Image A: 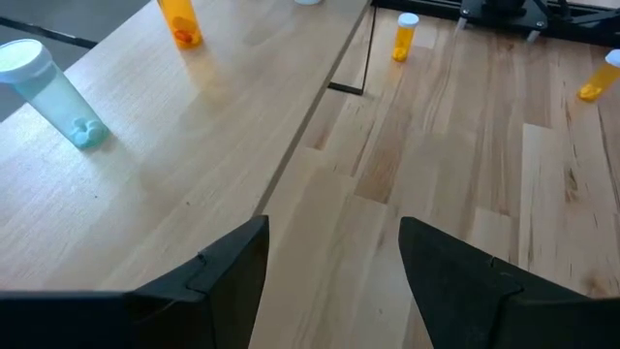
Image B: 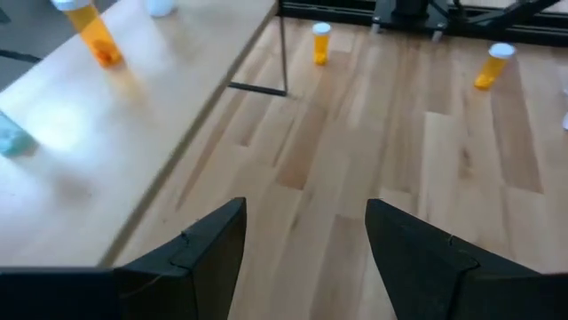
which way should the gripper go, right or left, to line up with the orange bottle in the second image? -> left
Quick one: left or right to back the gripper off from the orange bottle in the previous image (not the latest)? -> right
